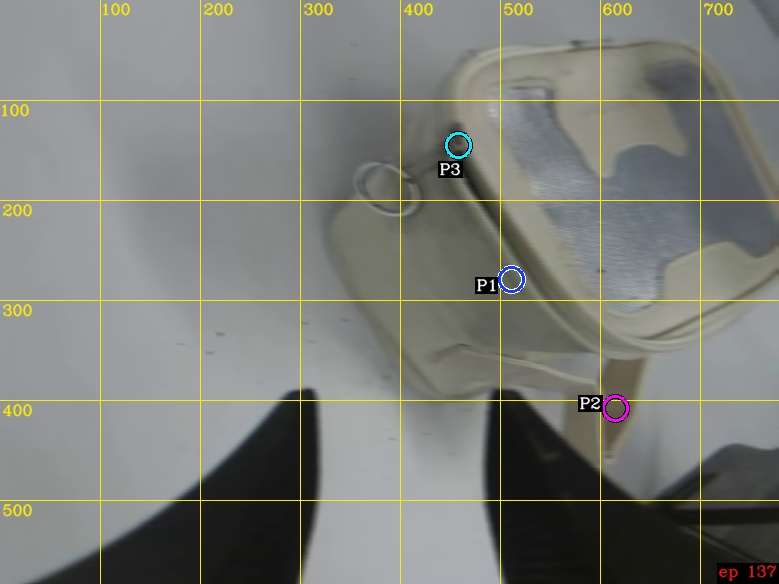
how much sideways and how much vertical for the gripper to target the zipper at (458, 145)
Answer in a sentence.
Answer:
In the plane normal to the approach direction, the tool must move to align with the zipper at (458, 145) by 0.9 inches right and 1.4 inches up.
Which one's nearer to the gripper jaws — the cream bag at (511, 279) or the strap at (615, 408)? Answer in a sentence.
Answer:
Of the strap at (615, 408) and the cream bag at (511, 279), the fingertips are closer to the cream bag.
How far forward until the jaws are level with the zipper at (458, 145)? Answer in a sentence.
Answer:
In the pointing direction, the distance still to close between the jaws and the zipper at (458, 145) is 5.3 inches.
